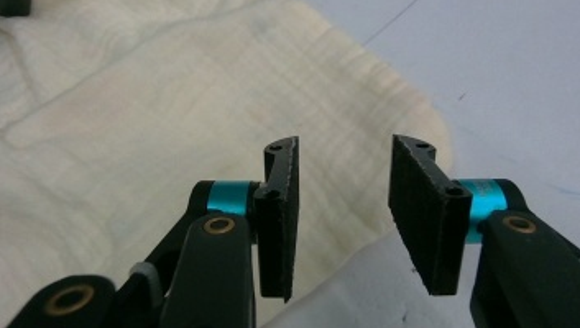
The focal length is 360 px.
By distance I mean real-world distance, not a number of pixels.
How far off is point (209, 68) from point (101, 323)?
0.511 feet

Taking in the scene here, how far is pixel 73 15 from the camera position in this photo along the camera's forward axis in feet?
0.727

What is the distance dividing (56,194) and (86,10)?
120 mm

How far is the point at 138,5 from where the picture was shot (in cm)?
21.6

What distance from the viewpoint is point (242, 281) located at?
5.6 cm

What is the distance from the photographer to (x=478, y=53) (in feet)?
0.546

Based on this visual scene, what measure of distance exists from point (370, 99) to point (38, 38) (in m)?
0.200

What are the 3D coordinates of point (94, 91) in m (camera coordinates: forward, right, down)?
(0.194, -0.104, -0.039)

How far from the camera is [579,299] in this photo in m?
0.048

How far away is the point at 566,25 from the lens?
165mm

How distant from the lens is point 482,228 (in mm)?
71

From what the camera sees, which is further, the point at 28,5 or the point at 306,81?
the point at 28,5

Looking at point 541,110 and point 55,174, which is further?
point 55,174

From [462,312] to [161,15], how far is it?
21.3 cm

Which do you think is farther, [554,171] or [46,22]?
[46,22]

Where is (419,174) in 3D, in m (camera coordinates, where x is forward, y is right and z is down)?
(0.082, 0.030, 0.002)

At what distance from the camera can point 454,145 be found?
0.494 feet

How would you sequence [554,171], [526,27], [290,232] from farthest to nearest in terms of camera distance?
[526,27]
[554,171]
[290,232]

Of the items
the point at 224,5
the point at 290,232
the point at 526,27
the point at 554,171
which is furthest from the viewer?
the point at 224,5

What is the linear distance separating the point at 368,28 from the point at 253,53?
2.43 inches

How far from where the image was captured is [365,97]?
167 mm

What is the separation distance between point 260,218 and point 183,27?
0.165 m

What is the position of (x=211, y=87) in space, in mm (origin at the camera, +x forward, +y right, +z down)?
(183, -40, -39)
